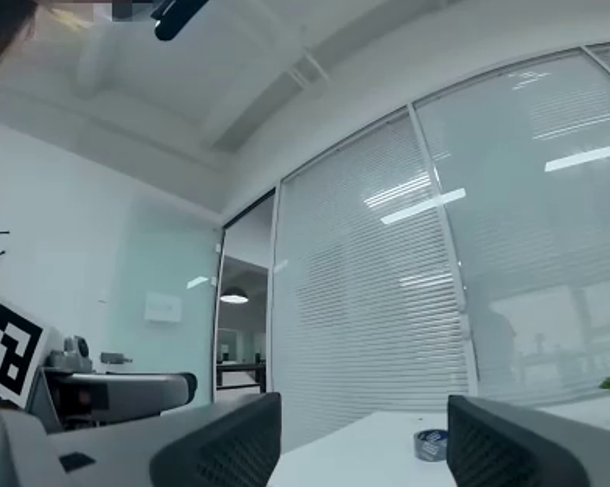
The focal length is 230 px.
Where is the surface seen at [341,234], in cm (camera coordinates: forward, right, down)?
(123.5, 19.0, -5.2)

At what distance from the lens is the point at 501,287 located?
1.960ft

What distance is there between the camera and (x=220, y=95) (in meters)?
2.390

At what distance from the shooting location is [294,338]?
121.0 cm

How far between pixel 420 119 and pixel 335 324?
1.166 metres

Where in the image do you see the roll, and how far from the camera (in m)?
(433, 444), 0.311 m

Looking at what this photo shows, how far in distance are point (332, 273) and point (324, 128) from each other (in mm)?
1114

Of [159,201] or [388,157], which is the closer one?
[388,157]

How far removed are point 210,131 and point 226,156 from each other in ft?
1.238

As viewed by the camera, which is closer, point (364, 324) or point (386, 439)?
point (386, 439)

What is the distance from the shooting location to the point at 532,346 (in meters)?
0.458

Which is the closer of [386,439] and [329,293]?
[386,439]

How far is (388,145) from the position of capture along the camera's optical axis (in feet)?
4.009

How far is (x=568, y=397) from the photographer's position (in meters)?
0.312

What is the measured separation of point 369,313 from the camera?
37.36 inches

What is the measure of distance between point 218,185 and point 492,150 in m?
2.547

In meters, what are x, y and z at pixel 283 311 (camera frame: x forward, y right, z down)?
(1.338, -0.130, 0.392)

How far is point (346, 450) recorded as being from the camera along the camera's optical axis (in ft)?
1.396
